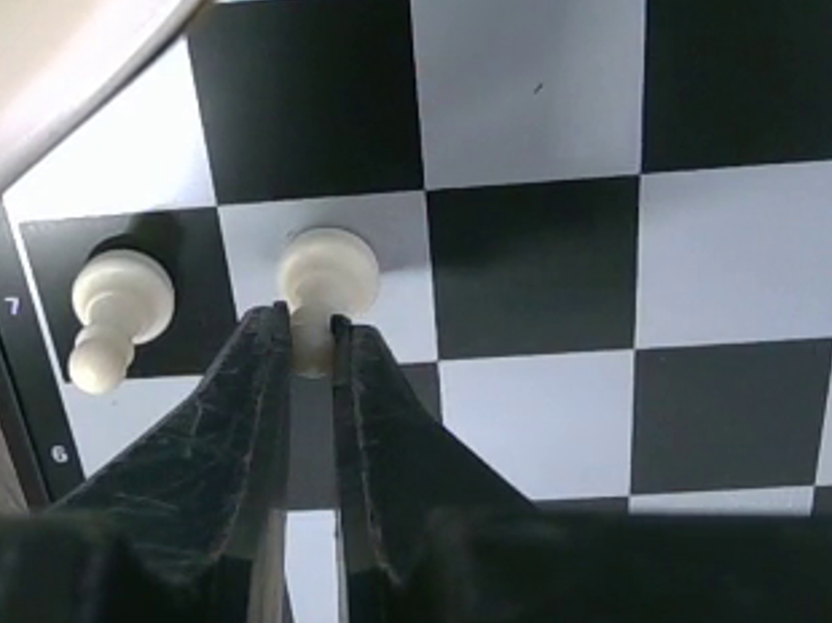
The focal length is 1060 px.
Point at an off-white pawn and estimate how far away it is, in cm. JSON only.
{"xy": [122, 294], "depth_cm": 16.1}
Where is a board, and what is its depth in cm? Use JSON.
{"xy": [752, 159], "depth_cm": 15.2}
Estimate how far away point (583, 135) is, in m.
0.151
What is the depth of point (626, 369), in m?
0.171
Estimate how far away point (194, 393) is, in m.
0.108
